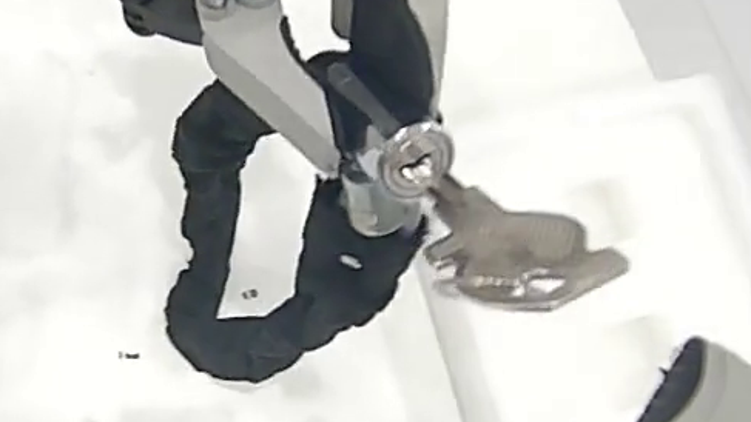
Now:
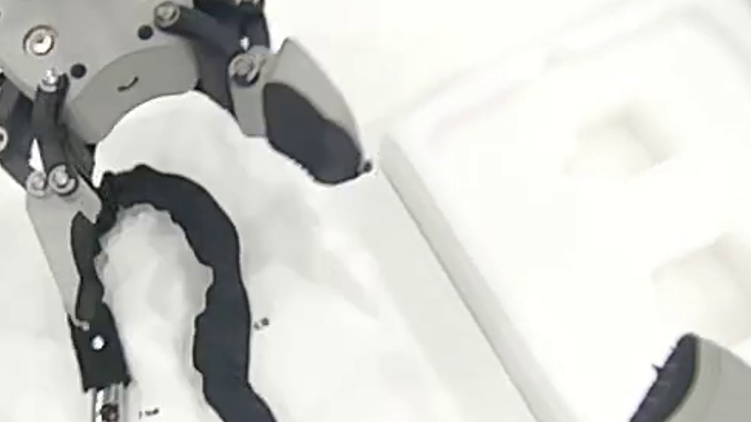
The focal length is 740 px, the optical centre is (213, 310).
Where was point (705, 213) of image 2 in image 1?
[646, 290]
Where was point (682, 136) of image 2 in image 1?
[646, 218]
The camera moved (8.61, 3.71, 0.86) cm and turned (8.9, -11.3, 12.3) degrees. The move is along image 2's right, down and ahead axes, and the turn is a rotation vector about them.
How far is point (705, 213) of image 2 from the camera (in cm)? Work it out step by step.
Same point in image 1: (646, 290)
Lens distortion: too large to triangulate
Depth ≈ 37.1 cm
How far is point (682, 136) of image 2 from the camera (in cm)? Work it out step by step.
Same point in image 1: (646, 218)
Lens distortion: too large to triangulate
Depth ≈ 38.5 cm
